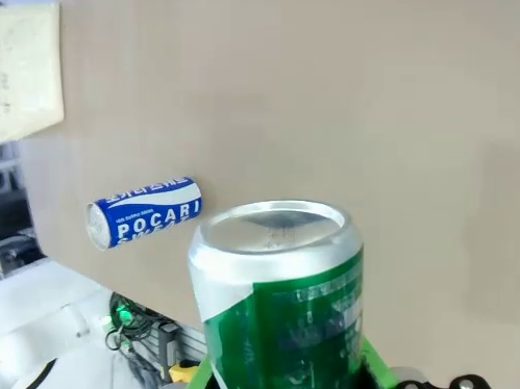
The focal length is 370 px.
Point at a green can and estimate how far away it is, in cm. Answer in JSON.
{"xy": [277, 264], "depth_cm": 9.4}
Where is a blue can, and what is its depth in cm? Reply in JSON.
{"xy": [133, 214], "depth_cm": 36.3}
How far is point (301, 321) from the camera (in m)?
0.098
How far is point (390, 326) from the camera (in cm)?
35.0
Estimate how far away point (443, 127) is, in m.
0.265
